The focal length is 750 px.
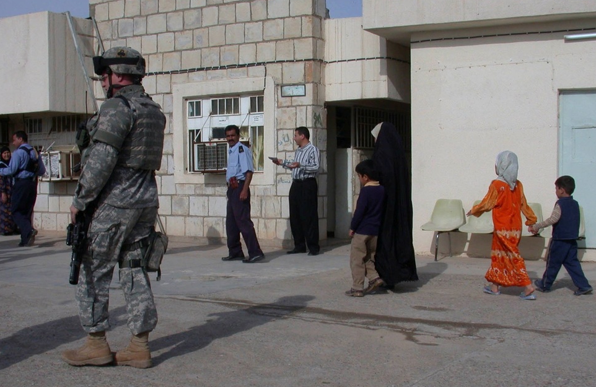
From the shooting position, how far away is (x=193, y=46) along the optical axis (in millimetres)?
11986

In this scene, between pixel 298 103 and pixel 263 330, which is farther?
pixel 298 103

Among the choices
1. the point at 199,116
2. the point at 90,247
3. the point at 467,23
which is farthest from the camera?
the point at 199,116

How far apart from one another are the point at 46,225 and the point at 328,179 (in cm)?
551

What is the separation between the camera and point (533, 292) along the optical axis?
23.6ft

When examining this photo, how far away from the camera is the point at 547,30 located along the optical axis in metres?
9.49

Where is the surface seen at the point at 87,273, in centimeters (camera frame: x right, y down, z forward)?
(-132, 50, 474)

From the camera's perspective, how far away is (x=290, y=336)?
5.63m

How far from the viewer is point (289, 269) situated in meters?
9.12

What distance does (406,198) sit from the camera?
24.4 ft

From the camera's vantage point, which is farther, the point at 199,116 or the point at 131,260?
the point at 199,116

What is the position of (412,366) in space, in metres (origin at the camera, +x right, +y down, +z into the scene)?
(0.73, 1.11, 4.83)

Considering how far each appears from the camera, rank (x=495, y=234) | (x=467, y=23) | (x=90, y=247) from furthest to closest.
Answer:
(x=467, y=23) > (x=495, y=234) > (x=90, y=247)

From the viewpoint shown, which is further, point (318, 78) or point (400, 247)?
point (318, 78)

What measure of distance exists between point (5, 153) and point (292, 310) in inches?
342

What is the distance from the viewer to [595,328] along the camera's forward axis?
232 inches

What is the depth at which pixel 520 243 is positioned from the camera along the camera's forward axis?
9.69 m

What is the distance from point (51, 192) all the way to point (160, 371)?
9829 mm

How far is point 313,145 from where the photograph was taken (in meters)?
10.4

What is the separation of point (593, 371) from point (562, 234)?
107 inches

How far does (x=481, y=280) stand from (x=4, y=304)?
4.86m

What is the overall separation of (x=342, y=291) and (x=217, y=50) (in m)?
5.62

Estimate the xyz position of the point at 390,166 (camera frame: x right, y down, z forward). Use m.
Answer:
(0.89, -0.26, 7.29)
